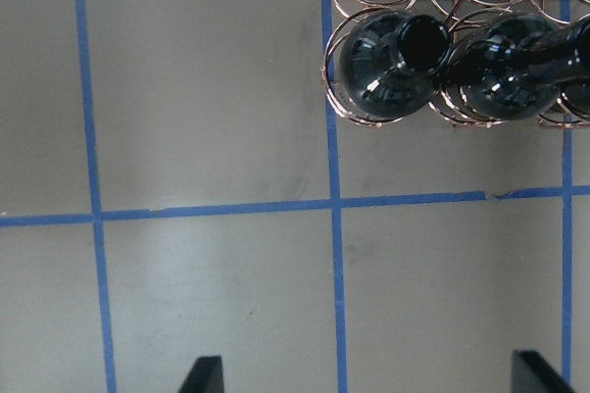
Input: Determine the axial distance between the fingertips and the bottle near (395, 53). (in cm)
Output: 7.6 centimetres.
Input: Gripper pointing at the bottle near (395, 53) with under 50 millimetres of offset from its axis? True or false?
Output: False.
